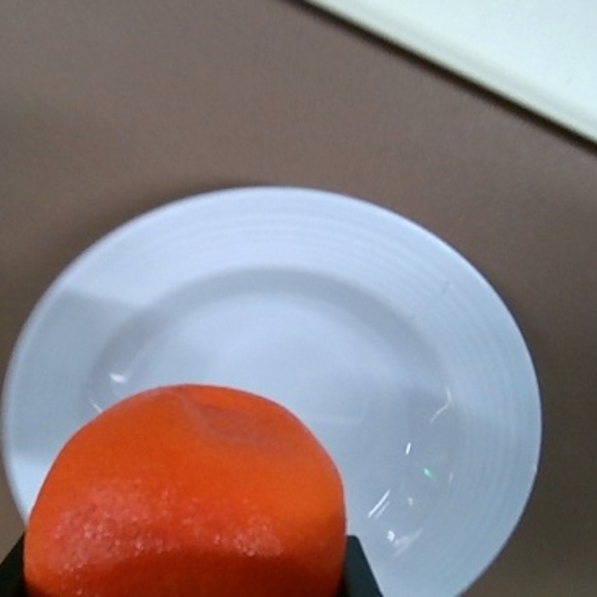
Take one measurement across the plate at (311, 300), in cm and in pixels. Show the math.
Physical size ~ 20.5 cm
Opposite edges: (27, 321), (538, 437)
Apparent size = sqrt((538 - 27)**2 + (437 - 321)**2) = 524 px
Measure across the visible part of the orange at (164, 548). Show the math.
Physical size ~ 6.5 cm
Opposite edges: (29, 521), (339, 583)
Apparent size = sqrt((339 - 29)**2 + (583 - 521)**2) = 316 px
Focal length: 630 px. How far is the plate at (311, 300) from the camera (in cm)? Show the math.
Depth = focal length * physical size / apparent size = 630 * 20.5 / 524 = 24.6 cm
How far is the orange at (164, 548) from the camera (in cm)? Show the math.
Depth = focal length * physical size / apparent size = 630 * 6.5 / 316 = 13.0 cm
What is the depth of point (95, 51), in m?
0.234
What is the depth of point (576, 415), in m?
0.273
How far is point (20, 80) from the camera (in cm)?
23.8
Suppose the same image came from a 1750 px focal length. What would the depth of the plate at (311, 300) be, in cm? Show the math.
Depth = focal length * physical size / apparent size = 1750 * 20.5 / 524 = 68.5 cm
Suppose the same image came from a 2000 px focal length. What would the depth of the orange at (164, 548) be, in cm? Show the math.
Depth = focal length * physical size / apparent size = 2000 * 6.5 / 316 = 41.1 cm
